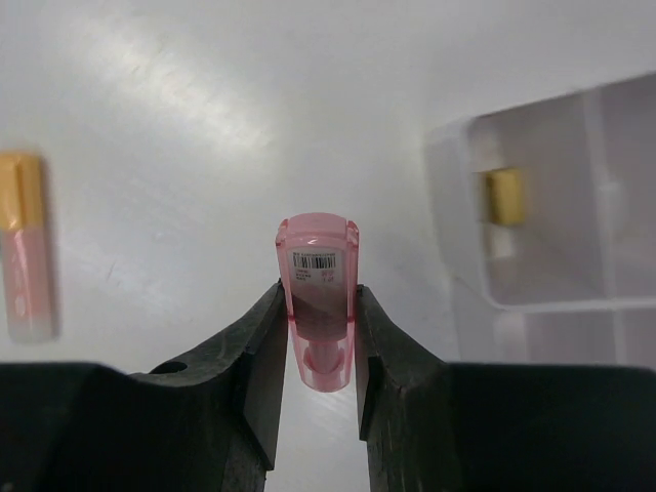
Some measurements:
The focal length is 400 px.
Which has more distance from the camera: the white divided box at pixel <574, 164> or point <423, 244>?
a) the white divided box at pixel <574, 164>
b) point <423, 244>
b
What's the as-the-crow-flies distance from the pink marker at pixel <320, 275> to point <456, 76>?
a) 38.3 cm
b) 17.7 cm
b
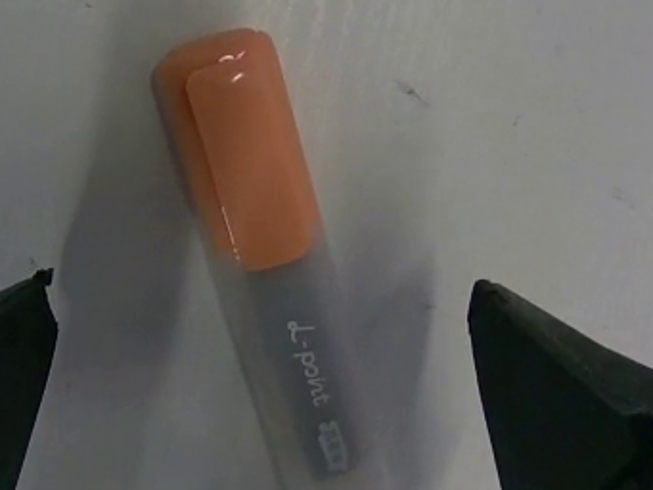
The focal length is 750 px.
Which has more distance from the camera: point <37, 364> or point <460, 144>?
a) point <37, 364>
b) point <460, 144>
b
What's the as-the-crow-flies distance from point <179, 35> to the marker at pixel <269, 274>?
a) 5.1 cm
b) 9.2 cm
a
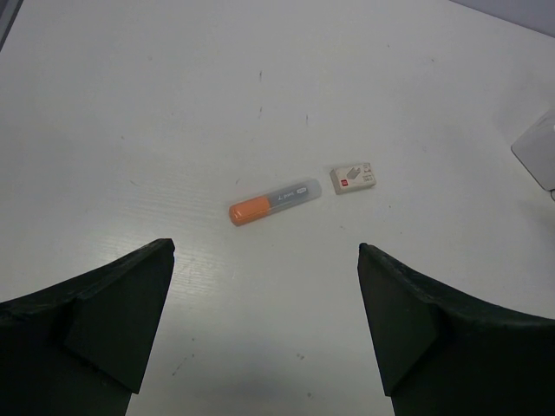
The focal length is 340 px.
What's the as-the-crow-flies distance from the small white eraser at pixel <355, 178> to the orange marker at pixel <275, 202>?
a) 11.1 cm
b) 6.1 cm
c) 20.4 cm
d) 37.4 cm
a
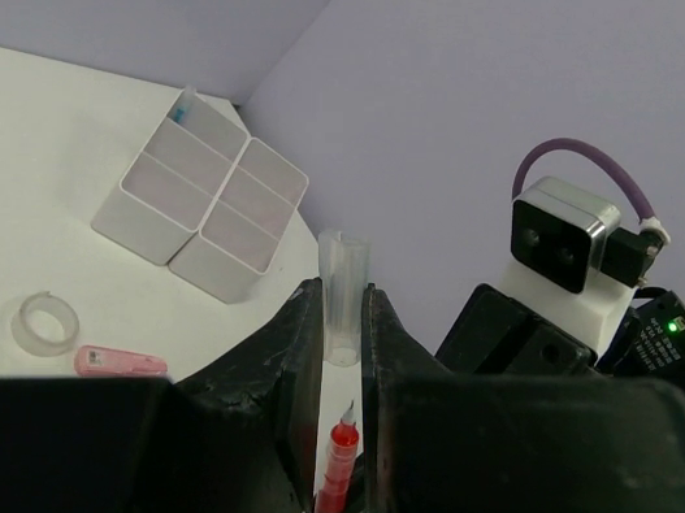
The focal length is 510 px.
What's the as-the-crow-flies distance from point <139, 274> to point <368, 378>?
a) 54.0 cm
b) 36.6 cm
a
